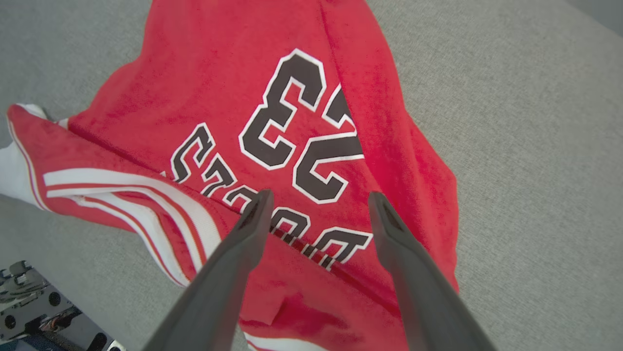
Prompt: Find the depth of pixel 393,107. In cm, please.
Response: 15.6 centimeters from the camera.

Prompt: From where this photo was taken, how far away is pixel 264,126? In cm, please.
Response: I'd estimate 17.9 centimeters.

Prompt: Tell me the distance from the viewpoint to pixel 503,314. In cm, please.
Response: Close to 16.9 centimeters.

